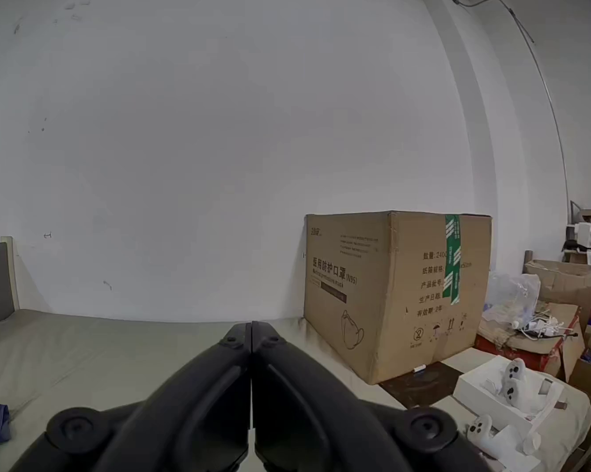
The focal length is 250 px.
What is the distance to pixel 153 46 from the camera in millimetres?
871

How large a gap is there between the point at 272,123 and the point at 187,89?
437 millimetres

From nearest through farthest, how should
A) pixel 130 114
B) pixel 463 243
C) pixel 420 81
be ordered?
1. pixel 463 243
2. pixel 130 114
3. pixel 420 81

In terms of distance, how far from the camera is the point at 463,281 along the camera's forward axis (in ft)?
2.35

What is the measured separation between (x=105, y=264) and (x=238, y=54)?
3.960 feet

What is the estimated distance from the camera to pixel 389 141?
1302mm

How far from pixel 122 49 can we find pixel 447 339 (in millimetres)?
1887

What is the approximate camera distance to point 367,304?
703 mm

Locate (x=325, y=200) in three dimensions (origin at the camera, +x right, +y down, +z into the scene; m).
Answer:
(0.146, -0.167, 1.203)

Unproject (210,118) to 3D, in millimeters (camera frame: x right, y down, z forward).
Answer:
(-369, -538, 1005)

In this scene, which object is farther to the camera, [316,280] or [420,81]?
[420,81]

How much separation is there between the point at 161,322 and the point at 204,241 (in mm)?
424

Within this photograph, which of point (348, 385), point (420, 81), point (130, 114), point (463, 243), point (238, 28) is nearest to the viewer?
point (348, 385)

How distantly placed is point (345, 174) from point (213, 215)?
2.210 feet

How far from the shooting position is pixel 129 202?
0.91m

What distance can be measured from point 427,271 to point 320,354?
44.8 centimetres

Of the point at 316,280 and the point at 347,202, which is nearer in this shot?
the point at 316,280

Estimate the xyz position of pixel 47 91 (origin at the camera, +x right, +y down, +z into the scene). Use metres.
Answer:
(-1.239, -0.752, 0.684)

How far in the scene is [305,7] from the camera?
1099 mm

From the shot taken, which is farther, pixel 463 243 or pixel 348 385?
pixel 463 243

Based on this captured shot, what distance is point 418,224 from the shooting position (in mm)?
641

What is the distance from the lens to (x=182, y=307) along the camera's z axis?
101.0 centimetres

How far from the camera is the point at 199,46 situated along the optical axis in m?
0.95
